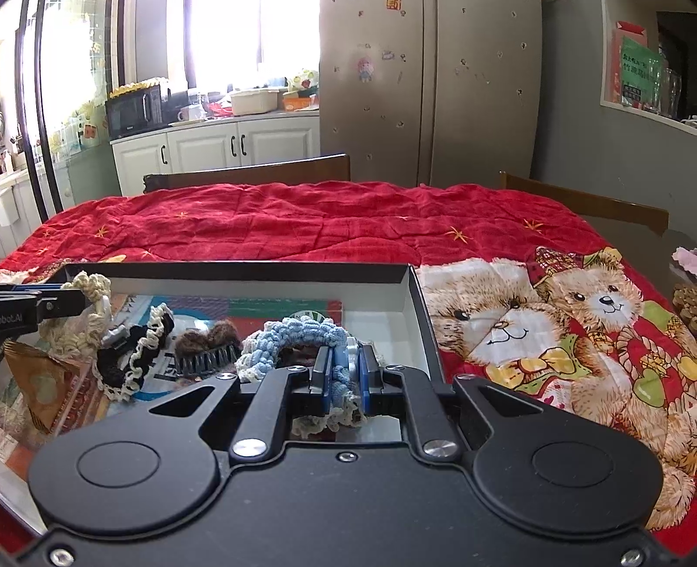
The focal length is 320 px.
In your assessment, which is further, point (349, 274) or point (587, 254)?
point (587, 254)

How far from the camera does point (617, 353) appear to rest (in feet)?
0.601

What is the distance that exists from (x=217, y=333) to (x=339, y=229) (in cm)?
21.5

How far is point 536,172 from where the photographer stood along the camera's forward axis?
1255 millimetres

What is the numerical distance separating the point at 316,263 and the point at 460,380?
0.156 meters

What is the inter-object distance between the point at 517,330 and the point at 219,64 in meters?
2.284

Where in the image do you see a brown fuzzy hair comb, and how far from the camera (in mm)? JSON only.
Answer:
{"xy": [209, 349], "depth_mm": 163}

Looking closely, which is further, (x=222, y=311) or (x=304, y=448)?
(x=222, y=311)

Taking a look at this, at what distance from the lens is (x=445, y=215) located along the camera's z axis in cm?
38.5

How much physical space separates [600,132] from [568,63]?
0.351 meters

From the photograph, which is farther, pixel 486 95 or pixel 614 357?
pixel 486 95

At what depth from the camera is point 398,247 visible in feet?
1.051

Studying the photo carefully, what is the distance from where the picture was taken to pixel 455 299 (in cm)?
24.8

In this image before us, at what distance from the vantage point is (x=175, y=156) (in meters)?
1.584

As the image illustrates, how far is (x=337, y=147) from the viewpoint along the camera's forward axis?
4.006 feet

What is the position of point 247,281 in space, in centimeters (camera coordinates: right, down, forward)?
(-7.4, 0.5, 23.3)

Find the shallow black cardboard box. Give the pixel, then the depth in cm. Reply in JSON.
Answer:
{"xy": [417, 300], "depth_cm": 19.6}

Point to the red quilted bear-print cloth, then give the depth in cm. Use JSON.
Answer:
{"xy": [304, 217], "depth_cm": 37.8}

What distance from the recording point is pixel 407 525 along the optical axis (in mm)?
37

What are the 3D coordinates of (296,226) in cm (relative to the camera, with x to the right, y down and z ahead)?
(-5.6, -5.4, 35.5)
